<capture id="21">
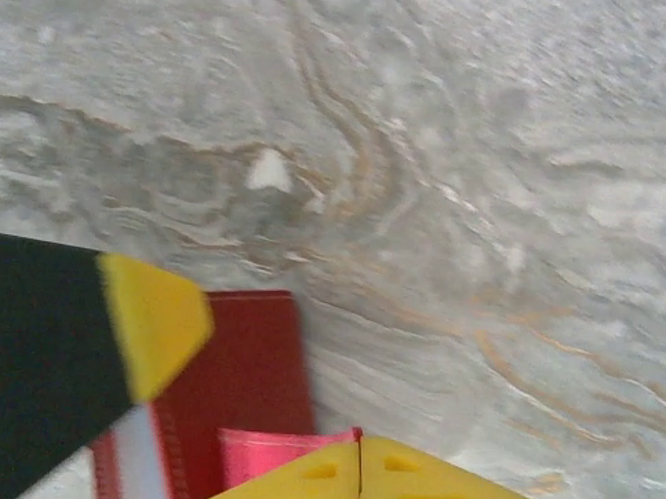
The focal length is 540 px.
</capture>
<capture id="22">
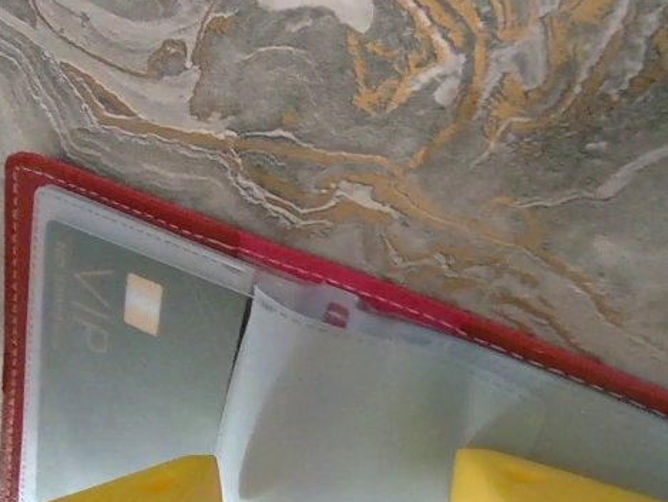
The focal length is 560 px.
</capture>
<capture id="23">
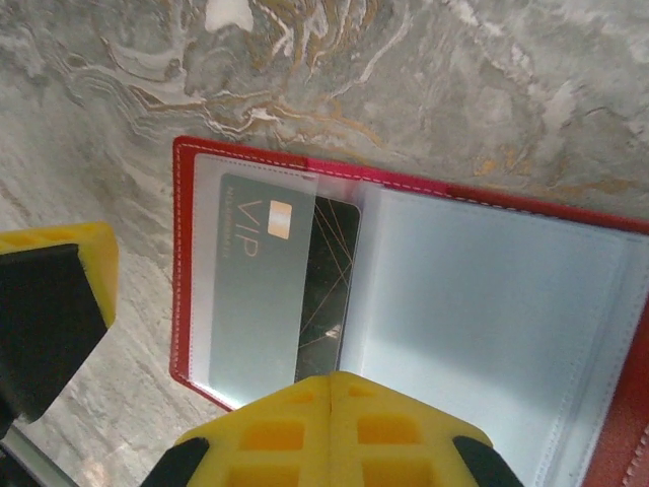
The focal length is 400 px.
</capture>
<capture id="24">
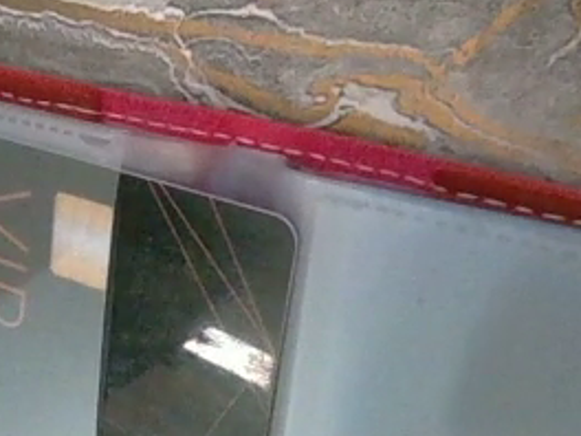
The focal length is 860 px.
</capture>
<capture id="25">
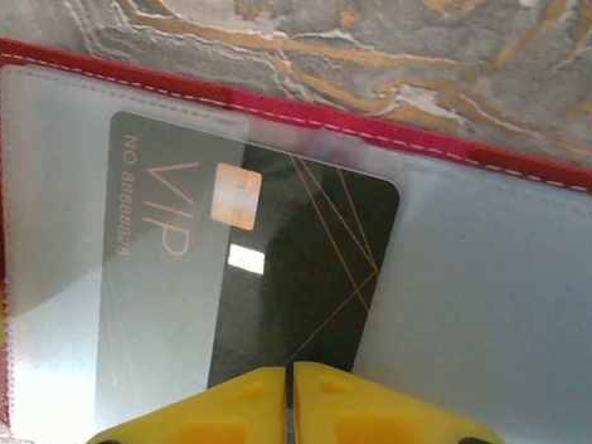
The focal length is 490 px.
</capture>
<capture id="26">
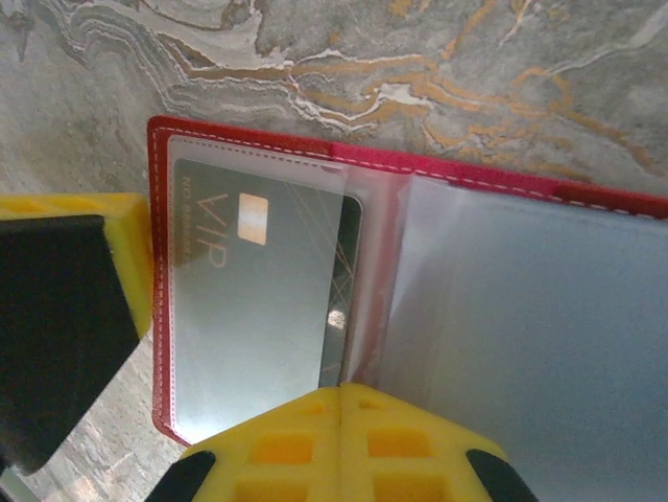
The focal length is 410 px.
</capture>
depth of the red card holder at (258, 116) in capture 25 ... 3.5 in.
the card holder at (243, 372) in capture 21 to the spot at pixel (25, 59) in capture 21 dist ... 9.9 in.
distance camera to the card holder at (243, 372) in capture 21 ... 6.8 in.
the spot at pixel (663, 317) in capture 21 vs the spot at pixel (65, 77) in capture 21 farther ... The spot at pixel (65, 77) in capture 21.
